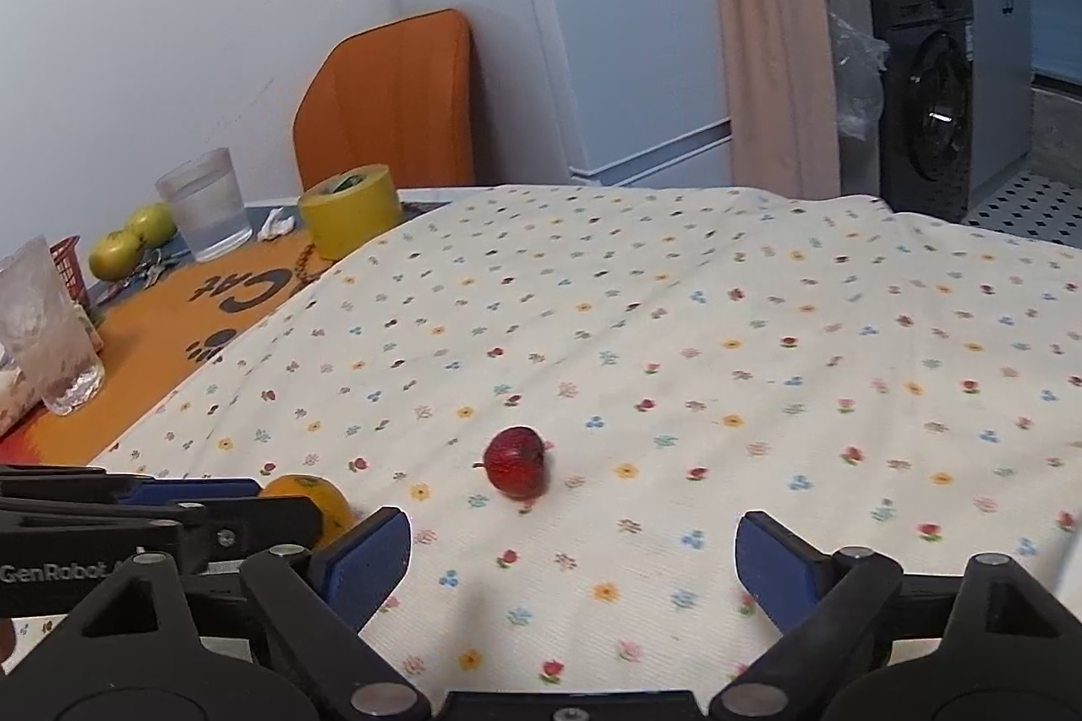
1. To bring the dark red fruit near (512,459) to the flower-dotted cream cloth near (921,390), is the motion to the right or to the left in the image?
right
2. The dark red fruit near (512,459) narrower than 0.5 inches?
No.
